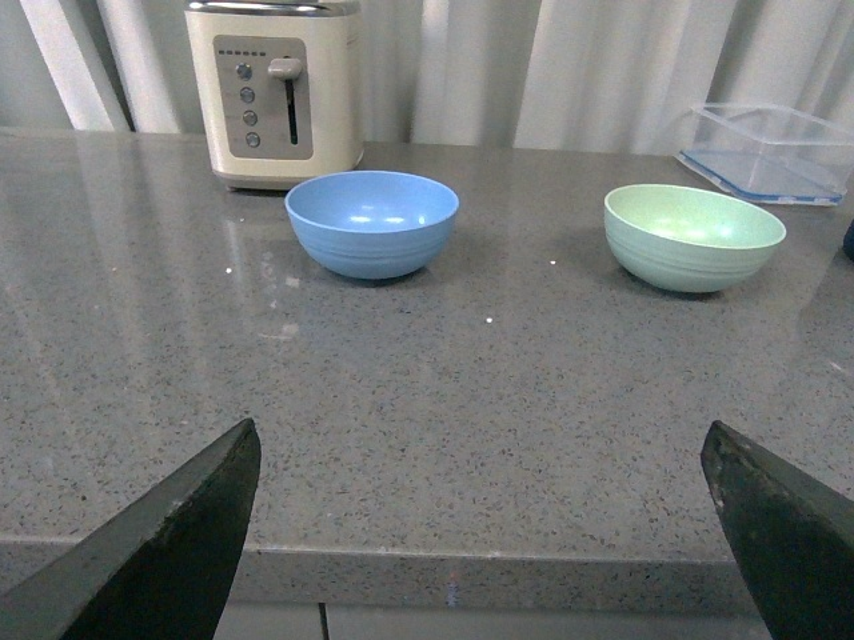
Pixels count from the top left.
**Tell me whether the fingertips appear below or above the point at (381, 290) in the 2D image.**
below

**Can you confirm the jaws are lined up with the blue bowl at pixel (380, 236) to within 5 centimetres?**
no

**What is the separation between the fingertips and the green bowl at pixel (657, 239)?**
32.7 centimetres

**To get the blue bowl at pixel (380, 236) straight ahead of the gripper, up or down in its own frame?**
down

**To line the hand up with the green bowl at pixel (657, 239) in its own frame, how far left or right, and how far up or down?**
15.5 centimetres to the right / 6.4 centimetres down

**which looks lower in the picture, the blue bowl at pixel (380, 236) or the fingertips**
the fingertips

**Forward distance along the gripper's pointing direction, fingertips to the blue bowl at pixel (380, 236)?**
26.7 centimetres

